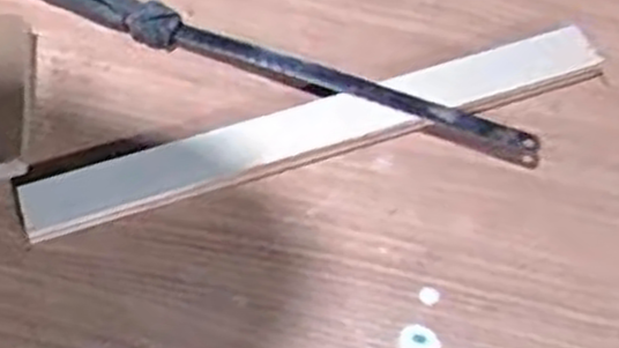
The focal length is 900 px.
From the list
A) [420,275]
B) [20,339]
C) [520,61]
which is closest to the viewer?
[20,339]

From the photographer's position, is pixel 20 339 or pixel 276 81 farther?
pixel 276 81

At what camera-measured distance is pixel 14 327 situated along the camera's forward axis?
41.6cm

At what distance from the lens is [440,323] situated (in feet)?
1.463

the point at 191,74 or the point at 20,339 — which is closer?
the point at 20,339

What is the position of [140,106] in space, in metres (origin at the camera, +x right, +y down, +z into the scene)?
(-0.091, -0.037, 0.481)

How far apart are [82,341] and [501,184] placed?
9.13 inches

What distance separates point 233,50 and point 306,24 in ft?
0.178

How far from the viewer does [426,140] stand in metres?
0.494

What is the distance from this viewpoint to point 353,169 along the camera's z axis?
48.1 centimetres

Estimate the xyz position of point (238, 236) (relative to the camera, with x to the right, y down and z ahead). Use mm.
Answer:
(-36, 31, 451)

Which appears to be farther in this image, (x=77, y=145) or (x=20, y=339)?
(x=77, y=145)

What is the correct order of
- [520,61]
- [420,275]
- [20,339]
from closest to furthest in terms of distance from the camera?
[20,339] → [420,275] → [520,61]

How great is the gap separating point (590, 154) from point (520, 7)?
9.9 cm

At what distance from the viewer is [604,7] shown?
0.551 meters

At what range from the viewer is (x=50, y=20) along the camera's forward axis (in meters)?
0.494

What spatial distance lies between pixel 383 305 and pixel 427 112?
0.353ft

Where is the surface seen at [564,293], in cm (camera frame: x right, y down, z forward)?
(12.2, 5.9, 46.4)

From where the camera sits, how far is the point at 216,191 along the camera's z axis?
46.1 centimetres

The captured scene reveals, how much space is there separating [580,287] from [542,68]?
0.126 meters

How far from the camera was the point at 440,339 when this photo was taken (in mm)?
442

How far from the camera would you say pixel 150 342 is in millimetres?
419

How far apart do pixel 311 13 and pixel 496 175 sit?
5.45 inches
